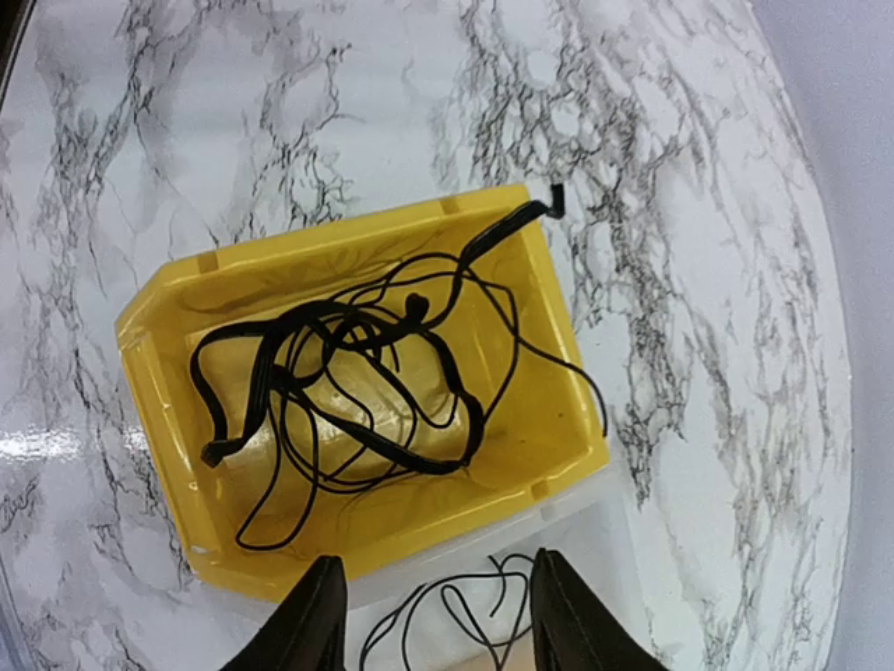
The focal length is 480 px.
Tell me whether the yellow bin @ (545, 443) is left or right of the end effector.
Right.
If we only count the gripper's forward direction, how far is the yellow bin from the fingertips?
93 mm.
